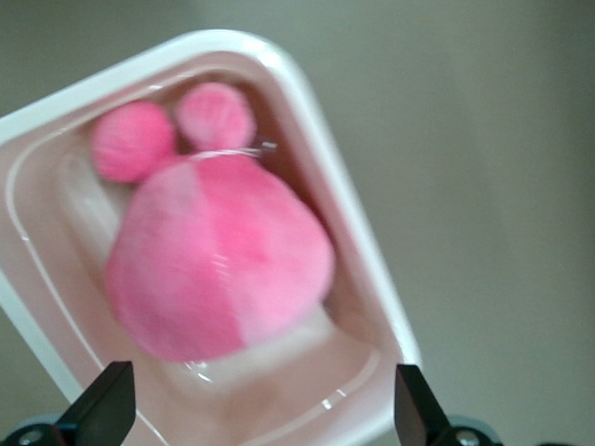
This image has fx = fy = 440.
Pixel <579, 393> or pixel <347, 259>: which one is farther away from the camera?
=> pixel <579, 393>
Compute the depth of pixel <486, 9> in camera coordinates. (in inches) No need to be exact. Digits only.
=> 18
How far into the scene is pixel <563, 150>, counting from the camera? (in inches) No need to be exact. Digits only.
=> 20
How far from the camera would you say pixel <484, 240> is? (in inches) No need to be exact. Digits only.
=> 20
